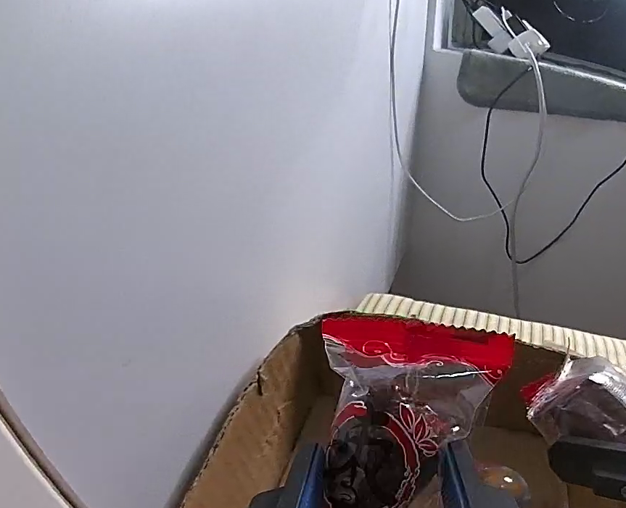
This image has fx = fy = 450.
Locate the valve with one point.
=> not found
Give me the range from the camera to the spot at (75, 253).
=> roughly 10.5 cm
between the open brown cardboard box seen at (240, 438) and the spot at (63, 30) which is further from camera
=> the open brown cardboard box seen at (240, 438)
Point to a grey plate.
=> no grey plate visible
